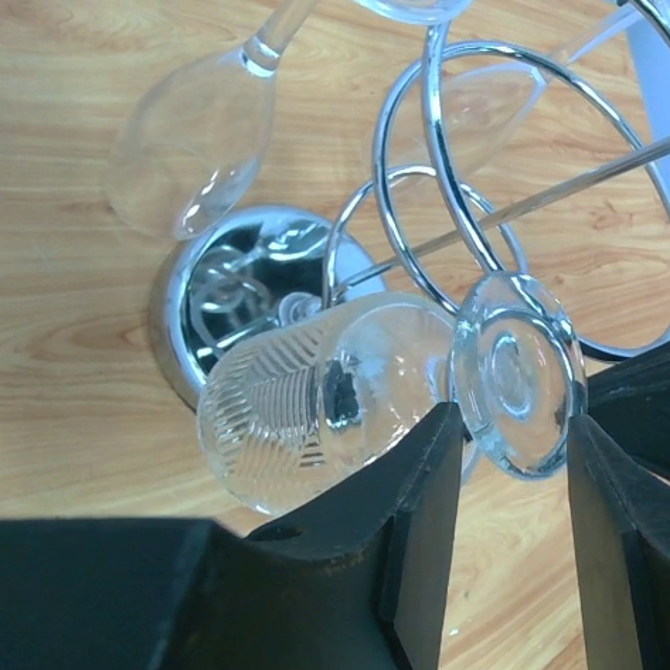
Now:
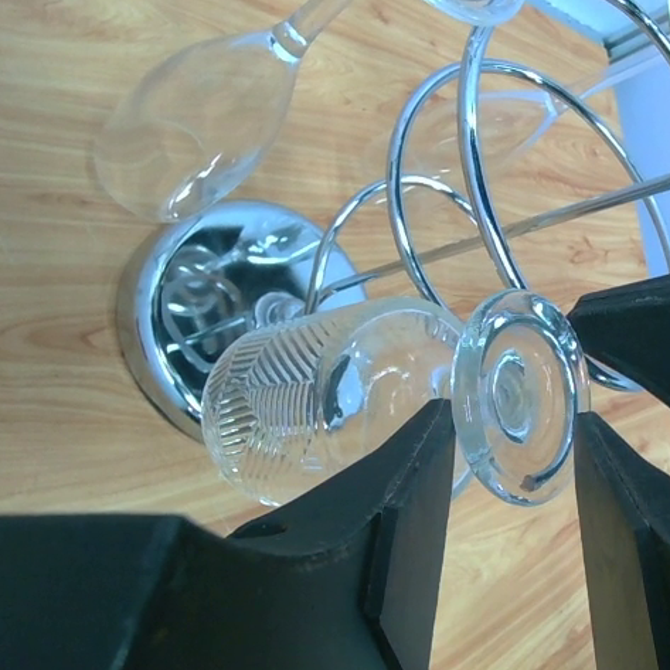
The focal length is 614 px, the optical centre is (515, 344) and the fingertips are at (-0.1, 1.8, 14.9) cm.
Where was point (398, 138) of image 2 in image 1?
[380, 136]
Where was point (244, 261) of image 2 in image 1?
[267, 258]
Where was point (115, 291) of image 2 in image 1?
[148, 290]
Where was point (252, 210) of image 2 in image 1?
[268, 206]
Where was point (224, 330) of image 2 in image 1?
[255, 328]
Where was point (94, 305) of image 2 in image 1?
[129, 305]
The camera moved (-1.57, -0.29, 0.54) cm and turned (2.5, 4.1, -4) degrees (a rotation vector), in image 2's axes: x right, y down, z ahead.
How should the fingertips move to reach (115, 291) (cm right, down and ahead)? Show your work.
In image 1: (148, 290)
Lens distortion: small
With the camera's turn undone = (148, 290) rotated by (-2.5, -4.1, 4) degrees = (91, 287)
Disparity in x = 91 - 115 = -24 px
Pixels from centre = 91 - 515 = -424 px
Depth = (focal length · move right - pixels from centre · move ahead) / disparity = (614 · (-1.57) - (-424) · 0.54) / (-24) = (-963.98 - (-228.96)) / (-24) = -735.02 / (-24) = 30.6 cm
Right of the camera ≈ -20.2 cm
Down from the camera ≈ -2.7 cm
From the fingertips = (right, down, depth) - fingertips = (-20.2, -2.7, 30.6) - (-0.1, 1.8, 14.9) = (-20.1, -4.5, 15.7) cm
Is that point where the fingertips would close? no
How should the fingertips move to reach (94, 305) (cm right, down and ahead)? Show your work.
In image 1: (129, 305)
Lens distortion: small
With the camera's turn undone = (129, 305) rotated by (-2.5, -4.1, 4) degrees = (69, 301)
Disparity in x = 69 - 94 = -25 px
Pixels from centre = 69 - 515 = -446 px
Depth = (focal length · move right - pixels from centre · move ahead) / disparity = (614 · (-1.57) - (-446) · 0.54) / (-25) = (-963.98 - (-240.84)) / (-25) = -723.14 / (-25) = 28.9 cm
Right of the camera ≈ -20.1 cm
Down from the camera ≈ -1.9 cm
From the fingertips = (right, down, depth) - fingertips = (-20.1, -1.9, 28.9) - (-0.1, 1.8, 14.9) = (-20.0, -3.7, 14.0) cm
Is that point where the fingertips would close? no
